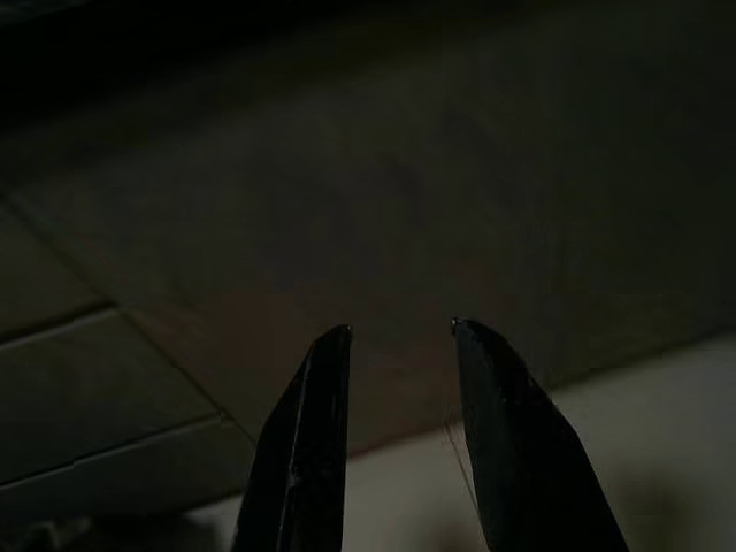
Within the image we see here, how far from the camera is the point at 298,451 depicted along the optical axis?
7.0 cm

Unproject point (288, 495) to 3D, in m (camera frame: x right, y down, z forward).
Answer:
(-0.011, 0.032, 0.063)

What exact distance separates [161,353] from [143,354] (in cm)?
2.0

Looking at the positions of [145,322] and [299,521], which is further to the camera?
[145,322]

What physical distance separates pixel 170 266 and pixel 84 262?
0.077 m

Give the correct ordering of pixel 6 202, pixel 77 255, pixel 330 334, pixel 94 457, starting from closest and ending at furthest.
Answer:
pixel 330 334 → pixel 6 202 → pixel 77 255 → pixel 94 457

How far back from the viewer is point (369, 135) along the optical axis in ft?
1.366

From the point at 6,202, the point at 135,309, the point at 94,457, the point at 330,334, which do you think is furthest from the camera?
the point at 94,457

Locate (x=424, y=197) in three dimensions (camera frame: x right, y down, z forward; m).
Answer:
(0.057, -0.069, 0.479)

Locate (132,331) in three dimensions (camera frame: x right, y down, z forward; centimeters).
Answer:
(-26.6, 7.7, 52.1)

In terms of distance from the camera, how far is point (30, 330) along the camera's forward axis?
19.24 inches

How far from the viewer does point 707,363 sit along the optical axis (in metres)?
0.881

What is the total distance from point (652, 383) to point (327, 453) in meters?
0.992

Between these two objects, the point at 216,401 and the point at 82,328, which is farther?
the point at 216,401

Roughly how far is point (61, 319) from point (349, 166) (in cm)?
34.5

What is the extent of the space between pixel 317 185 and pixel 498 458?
386 millimetres

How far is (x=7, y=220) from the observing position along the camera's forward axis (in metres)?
0.398

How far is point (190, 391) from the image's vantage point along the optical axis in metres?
0.622

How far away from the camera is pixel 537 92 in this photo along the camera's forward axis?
423mm

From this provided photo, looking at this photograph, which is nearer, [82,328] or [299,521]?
[299,521]

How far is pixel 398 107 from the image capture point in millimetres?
404

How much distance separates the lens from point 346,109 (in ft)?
1.297

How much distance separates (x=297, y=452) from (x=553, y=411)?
0.043m
